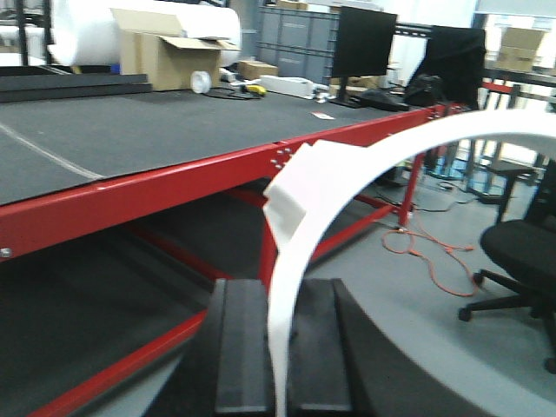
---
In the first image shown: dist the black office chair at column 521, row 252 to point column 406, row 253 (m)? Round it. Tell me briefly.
~0.8 m
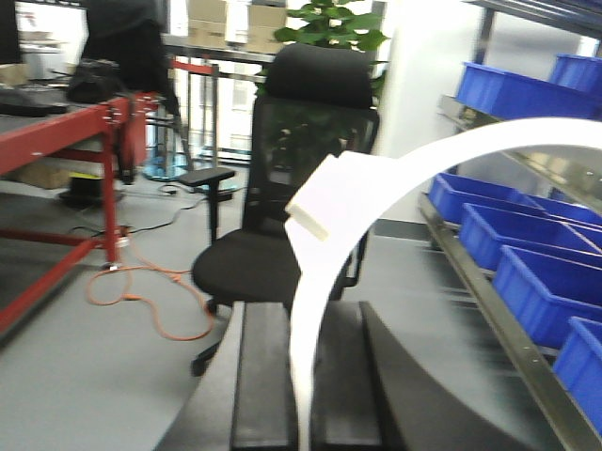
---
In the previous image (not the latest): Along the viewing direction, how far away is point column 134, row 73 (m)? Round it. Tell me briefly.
I'd say 1.9 m.
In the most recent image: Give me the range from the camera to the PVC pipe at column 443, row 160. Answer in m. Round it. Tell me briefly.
The PVC pipe at column 443, row 160 sits about 0.1 m away.
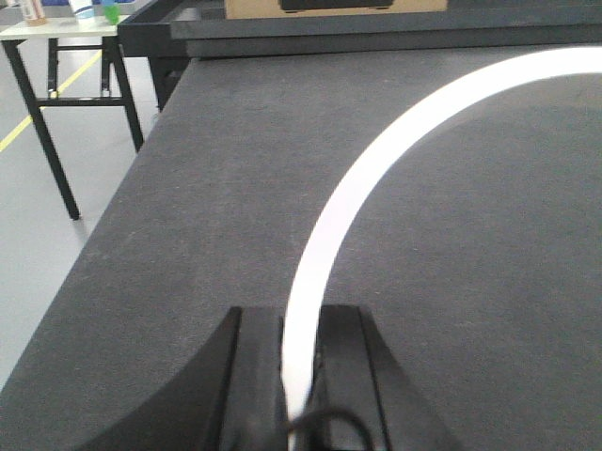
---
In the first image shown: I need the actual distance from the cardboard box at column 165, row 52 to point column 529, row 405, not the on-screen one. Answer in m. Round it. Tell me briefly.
Looks like 1.9 m.
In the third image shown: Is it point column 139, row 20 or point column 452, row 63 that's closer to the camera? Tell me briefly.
Point column 452, row 63 is nearer the lens.
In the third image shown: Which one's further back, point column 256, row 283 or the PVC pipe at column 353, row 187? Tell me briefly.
The more distant is point column 256, row 283.
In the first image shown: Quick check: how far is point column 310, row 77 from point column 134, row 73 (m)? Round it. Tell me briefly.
It comes to 1.2 m.
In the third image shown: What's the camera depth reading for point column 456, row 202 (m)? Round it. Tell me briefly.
Around 0.5 m.
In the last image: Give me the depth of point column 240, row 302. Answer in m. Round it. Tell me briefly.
0.4 m from the camera.
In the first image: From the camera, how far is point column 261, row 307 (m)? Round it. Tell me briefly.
Somewhere near 0.1 m.
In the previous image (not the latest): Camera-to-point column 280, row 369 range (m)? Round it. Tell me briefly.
About 0.1 m.
